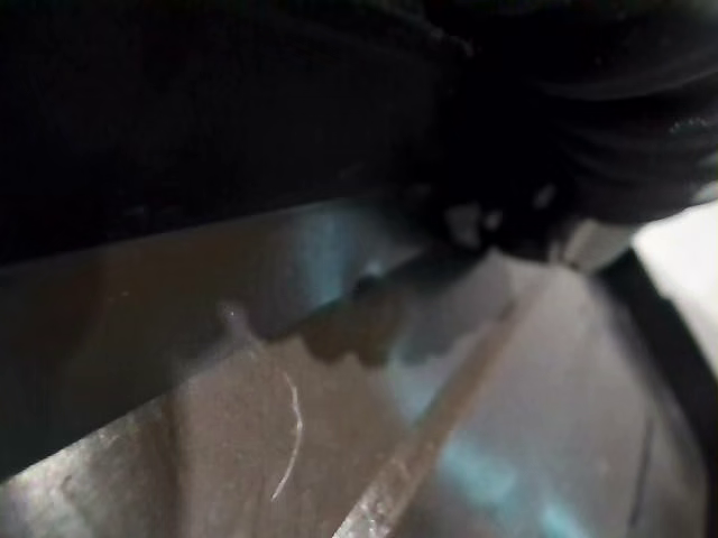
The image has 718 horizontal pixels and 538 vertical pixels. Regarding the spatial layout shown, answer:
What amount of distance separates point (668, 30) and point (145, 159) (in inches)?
4.00

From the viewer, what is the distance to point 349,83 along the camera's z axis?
68 millimetres

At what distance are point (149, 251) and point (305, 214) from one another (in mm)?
32

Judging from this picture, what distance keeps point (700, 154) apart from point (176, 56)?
9.4 cm

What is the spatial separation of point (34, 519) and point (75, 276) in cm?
2.8

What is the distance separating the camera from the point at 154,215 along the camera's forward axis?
54 millimetres

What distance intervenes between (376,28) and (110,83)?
0.046m

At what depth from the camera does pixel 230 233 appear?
6.1cm

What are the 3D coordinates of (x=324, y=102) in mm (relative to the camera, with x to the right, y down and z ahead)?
(-9, -34, 66)

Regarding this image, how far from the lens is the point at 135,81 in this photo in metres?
0.045

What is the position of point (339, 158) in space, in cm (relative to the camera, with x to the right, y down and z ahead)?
(-0.7, -2.7, 7.6)

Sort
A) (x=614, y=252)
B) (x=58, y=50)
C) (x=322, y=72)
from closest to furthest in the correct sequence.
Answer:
(x=58, y=50)
(x=322, y=72)
(x=614, y=252)

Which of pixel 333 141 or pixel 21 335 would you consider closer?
pixel 21 335

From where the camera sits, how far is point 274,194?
68mm

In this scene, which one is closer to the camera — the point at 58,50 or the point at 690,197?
the point at 58,50

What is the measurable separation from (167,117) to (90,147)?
11mm

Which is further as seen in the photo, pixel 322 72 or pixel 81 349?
pixel 322 72

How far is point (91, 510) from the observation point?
0.039 m

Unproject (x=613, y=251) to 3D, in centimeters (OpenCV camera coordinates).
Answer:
(7.3, -0.8, 10.3)

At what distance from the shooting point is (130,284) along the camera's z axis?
4.8cm

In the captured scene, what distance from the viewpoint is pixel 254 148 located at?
60 millimetres

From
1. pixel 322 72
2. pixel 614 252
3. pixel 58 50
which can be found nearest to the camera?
pixel 58 50

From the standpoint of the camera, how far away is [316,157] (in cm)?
7.1
